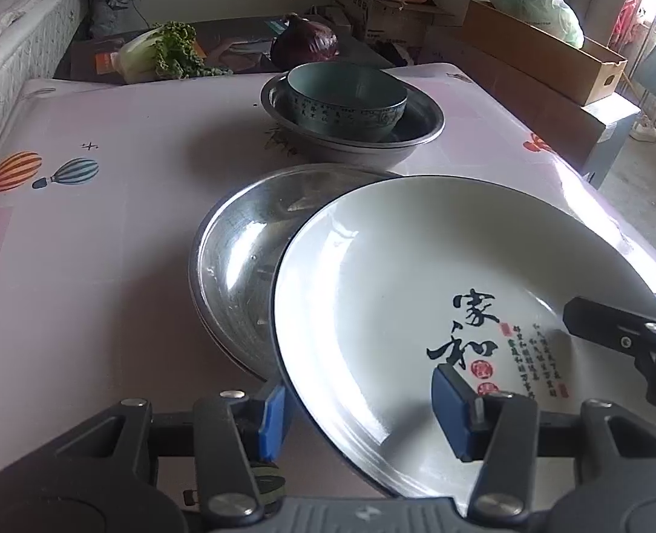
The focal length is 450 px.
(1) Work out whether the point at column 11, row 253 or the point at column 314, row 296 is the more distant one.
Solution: The point at column 11, row 253.
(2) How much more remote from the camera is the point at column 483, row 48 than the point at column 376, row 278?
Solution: About 81.9cm.
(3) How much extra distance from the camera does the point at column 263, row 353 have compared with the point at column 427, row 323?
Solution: About 4.9cm.
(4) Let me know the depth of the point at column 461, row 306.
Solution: About 19.7cm.
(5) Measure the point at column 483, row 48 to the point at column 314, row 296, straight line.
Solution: About 109.3cm.
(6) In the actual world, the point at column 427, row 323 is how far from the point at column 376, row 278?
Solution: About 3.0cm.
